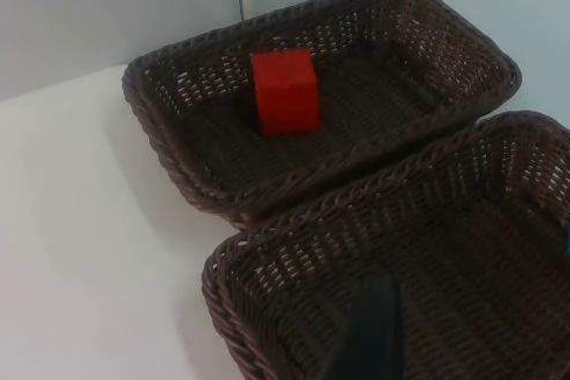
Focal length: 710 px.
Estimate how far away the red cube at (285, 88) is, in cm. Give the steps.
Actual size ≈ 6.6 cm
Edge pixels: (282, 52), (290, 130)
Size in the image = √((290 - 282)² + (130 - 52)²) = 78 px
Depth = focal length · actual size / size in the image = 710 · 6.6 / 78 = 60.1 cm
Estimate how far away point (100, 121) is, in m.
0.637
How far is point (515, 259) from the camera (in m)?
0.520
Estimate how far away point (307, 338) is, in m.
0.473
